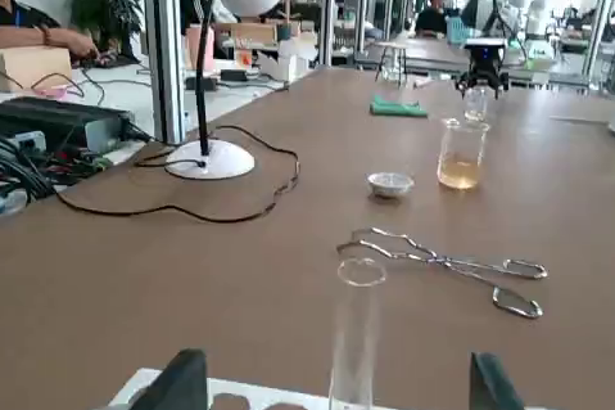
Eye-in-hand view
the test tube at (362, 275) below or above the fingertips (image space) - above
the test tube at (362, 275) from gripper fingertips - 0.11 metres
